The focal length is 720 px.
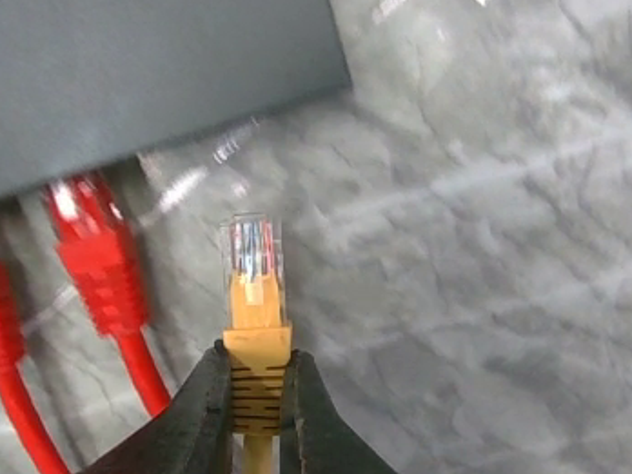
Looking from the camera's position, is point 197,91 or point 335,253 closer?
point 197,91

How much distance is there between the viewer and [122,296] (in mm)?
142

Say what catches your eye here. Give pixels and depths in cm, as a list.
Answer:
- switch (0, 29): 12.0 cm

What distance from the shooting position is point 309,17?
118mm

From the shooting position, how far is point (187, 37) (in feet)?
0.391

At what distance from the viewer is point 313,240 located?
0.152 meters

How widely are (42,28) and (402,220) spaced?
0.254 ft

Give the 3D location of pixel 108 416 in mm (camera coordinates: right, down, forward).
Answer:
(-49, 42, 163)

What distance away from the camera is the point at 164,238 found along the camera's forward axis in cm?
15.3

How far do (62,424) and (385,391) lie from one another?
7.6 cm

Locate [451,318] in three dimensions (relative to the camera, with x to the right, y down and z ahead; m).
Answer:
(0.029, 0.018, 0.154)

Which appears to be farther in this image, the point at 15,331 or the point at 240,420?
the point at 15,331

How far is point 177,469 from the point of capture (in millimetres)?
81

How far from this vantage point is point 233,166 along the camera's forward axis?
14.9 centimetres

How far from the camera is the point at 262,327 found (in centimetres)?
13.4

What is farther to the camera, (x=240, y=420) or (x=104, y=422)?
(x=104, y=422)

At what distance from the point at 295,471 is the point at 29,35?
0.085 meters

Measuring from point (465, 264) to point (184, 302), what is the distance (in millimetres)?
61
